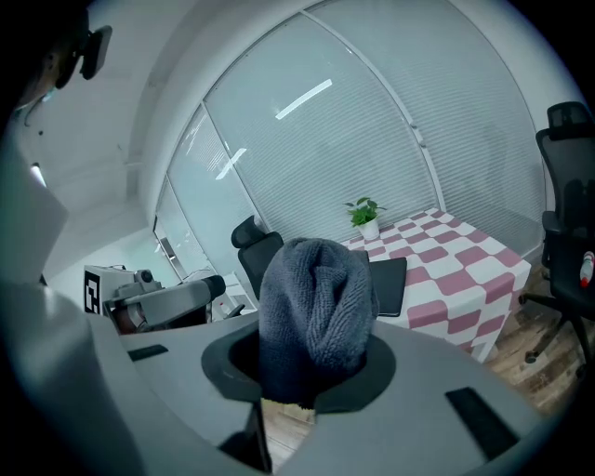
Estimate the real-world distance between the spot at <337, 147> and the spot at <378, 129>.
Answer: 24.3 centimetres
Quick one: depth of the spot at <324, 227>?
Answer: 89.1 centimetres
Camera-to-spot at <378, 129> range?
Answer: 56.9 centimetres
Which is nearest the camera out of the spot at <361, 217> and the spot at <286, 294>?
Answer: The spot at <286, 294>
Give me the depth of the spot at <408, 238>.
Answer: 47.9 centimetres
How far away does the spot at <337, 147> sit from the point where this was shot?
Answer: 68.6 centimetres
